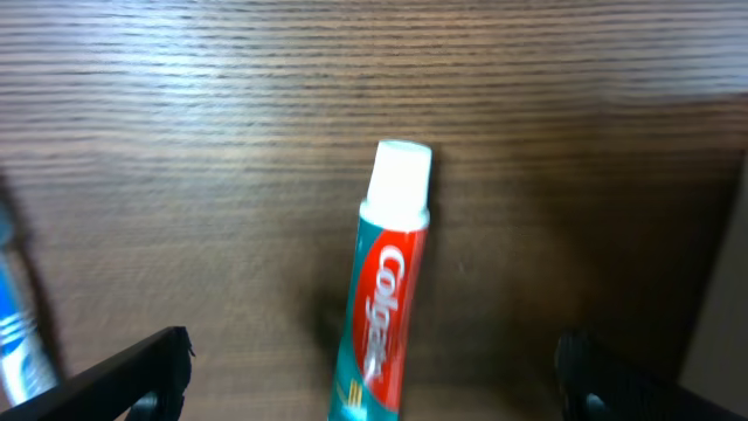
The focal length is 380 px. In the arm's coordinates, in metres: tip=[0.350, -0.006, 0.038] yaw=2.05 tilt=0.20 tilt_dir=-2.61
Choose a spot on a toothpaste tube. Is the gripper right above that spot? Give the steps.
Toothpaste tube: pixel (393, 223)
Where the gripper would land: (372, 301)
Offset right in the picture ~ 0.006 m
Offset up in the picture ~ 0.025 m
Picture right, in the arm's axes = (cos(yaw), sin(yaw)) = (cos(2.05), sin(2.05)) = (-0.461, 0.887)
Picture up, in the arm's axes = (-sin(yaw), cos(yaw)) = (-0.887, -0.461)
Move = offset right * picture right + offset up * picture up = 0.006 * (-0.461, 0.887) + 0.025 * (-0.887, -0.461) = (-0.025, -0.006) m
New position = tip + move = (0.350, -0.006) + (-0.025, -0.006) = (0.325, -0.012) m
Distance to move = sqrt((-0.025)**2 + (-0.006)**2) = 0.026 m
Lined up (within 0.02 m)? 0.026 >= 0.02, so no
